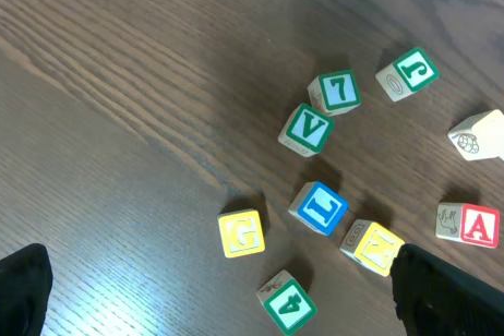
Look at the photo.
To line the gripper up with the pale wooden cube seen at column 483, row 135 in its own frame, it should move 212 millimetres to the right and 48 millimetres down.
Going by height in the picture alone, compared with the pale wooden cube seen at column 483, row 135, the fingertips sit lower.
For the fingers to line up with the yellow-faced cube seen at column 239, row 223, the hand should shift 16 millimetres to the right.
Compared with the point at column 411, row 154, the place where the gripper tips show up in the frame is lower.
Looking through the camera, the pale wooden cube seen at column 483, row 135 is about 280 millimetres away.
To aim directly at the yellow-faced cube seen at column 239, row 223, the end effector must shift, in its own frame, down.
